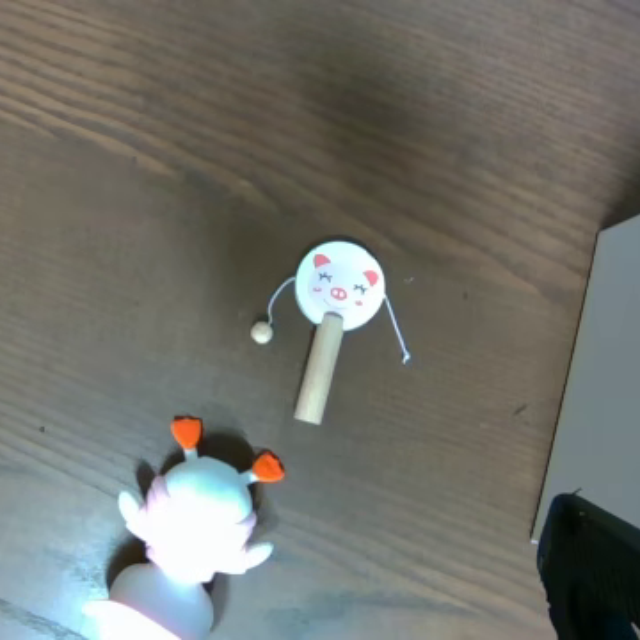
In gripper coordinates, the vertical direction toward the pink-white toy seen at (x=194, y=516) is down.
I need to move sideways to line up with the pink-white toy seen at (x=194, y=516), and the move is 1.1 in to the left.
